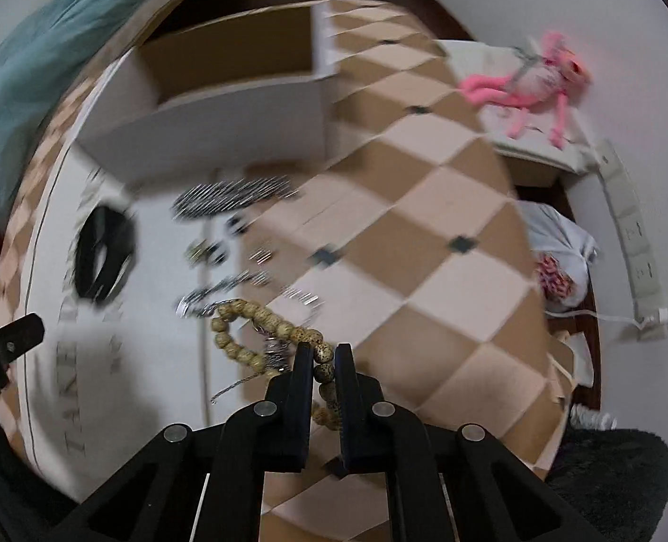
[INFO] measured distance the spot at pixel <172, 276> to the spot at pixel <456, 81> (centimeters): 26.4
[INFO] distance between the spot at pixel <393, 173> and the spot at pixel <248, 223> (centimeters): 9.2
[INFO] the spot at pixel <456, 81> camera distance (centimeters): 19.6
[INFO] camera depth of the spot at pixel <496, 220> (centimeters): 15.3
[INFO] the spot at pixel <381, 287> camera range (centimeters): 14.7
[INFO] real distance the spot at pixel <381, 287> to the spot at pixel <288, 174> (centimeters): 8.8
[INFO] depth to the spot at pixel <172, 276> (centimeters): 15.4
